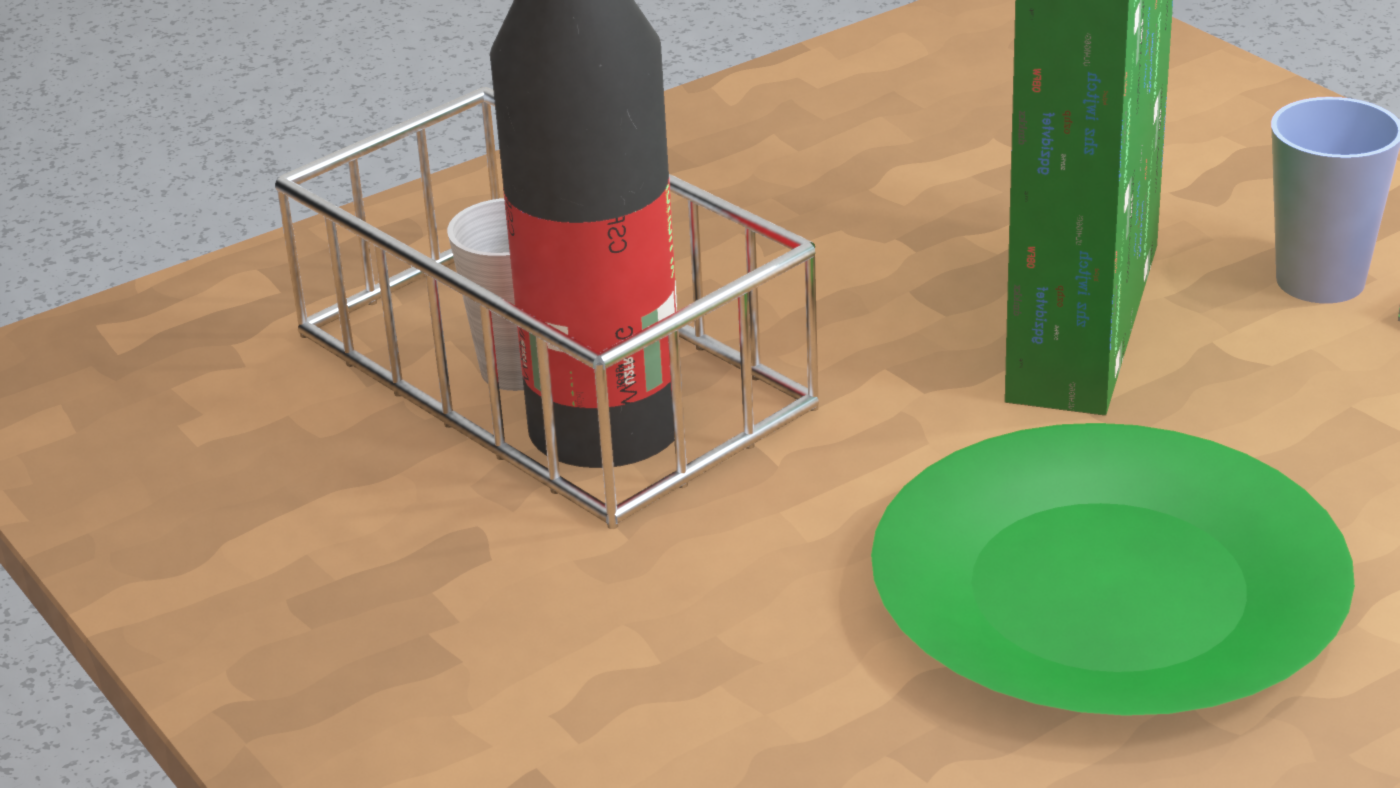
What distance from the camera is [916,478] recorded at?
1314mm

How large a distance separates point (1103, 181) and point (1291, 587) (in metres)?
0.234

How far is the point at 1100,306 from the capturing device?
135.2 centimetres

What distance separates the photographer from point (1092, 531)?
1296mm

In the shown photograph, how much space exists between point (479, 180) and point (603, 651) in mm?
502

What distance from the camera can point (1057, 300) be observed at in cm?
135.8

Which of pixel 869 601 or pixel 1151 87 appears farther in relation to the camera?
pixel 1151 87

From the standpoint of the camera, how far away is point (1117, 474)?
1.326 m

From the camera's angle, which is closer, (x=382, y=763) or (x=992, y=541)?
(x=382, y=763)

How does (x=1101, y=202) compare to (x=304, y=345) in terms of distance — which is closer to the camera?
(x=1101, y=202)

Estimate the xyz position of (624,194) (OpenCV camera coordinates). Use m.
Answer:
(-0.039, -0.103, 1.282)

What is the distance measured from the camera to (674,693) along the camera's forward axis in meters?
1.210

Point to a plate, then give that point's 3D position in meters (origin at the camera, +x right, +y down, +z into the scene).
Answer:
(1112, 569), at (0.210, 0.089, 1.269)

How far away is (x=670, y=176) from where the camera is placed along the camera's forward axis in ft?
4.655

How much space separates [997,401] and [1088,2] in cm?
25.3

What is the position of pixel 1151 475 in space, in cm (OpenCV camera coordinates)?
(23.9, 4.3, 132.3)

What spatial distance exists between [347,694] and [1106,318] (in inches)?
17.95

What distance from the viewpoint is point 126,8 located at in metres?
3.701
